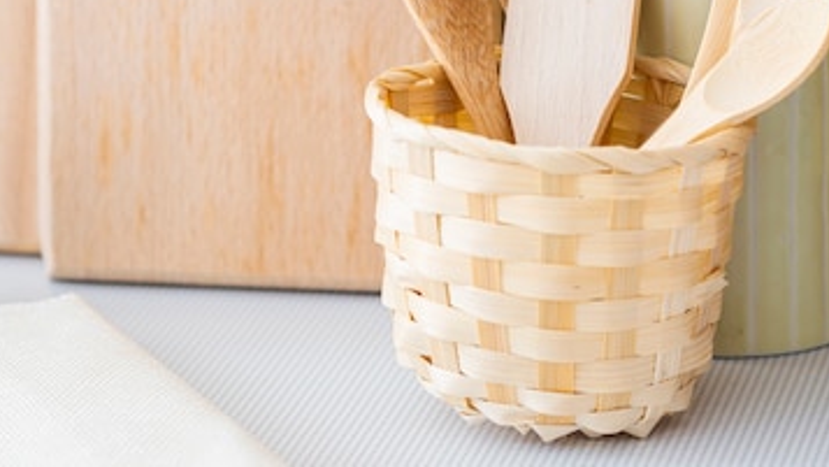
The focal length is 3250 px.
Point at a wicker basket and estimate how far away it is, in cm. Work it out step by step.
Position in the image: (553, 256)
Endpoints: (372, 173), (711, 335)
Size in pixels = sqrt((711 - 372)^2 + (335 - 173)^2) = 376 px
True size ≈ 9.7 cm
Depth = focal length * true size / size in pixels = 3250 * 9.7 / 376 = 83.8 cm
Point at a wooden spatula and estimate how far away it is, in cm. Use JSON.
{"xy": [570, 36], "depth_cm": 88.3}
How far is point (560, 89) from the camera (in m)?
0.88
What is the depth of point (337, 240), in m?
0.96
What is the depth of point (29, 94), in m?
0.99
